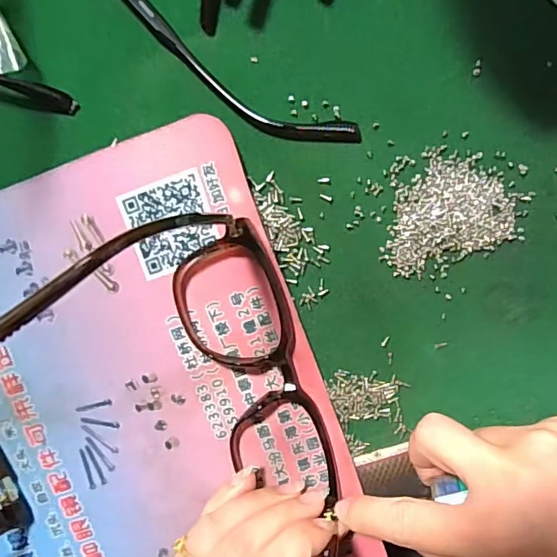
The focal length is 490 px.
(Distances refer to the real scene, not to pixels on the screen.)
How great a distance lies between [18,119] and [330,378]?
7.17 inches

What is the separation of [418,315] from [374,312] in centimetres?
2.1

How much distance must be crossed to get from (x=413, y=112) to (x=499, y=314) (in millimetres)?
99

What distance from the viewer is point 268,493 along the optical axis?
0.724 feet

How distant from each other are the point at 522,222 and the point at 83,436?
0.231m

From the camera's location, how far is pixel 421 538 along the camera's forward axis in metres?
0.173

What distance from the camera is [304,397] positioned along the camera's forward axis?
0.228 metres

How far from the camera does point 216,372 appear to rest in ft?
0.775

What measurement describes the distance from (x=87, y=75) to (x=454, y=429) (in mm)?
220

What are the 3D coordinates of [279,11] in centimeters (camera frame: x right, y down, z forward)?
(0.2, -11.3, 22.8)

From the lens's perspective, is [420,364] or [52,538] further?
[52,538]

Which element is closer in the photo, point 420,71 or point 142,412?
point 420,71

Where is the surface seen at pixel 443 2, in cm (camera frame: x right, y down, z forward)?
(7.1, -11.5, 21.6)

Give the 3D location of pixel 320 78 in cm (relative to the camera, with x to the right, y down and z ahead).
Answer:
(1.9, -8.6, 22.5)

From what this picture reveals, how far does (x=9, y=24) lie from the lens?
0.242 meters

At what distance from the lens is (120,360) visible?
243 mm

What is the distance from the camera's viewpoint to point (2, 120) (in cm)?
24.7

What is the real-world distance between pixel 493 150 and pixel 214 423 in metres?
0.180

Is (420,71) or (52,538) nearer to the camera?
(420,71)

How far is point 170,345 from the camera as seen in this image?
23.8 centimetres

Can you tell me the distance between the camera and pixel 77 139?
9.55 inches
